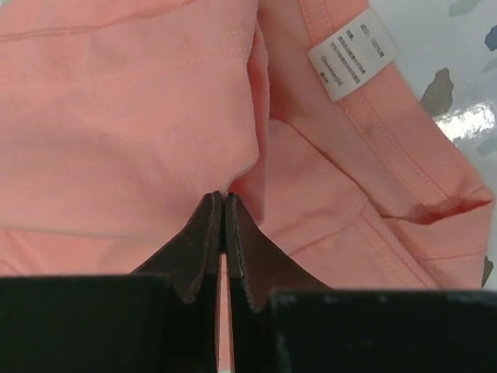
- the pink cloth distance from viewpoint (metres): 0.199
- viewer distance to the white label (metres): 0.189
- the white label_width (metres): 0.034
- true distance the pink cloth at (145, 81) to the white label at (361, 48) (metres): 0.099
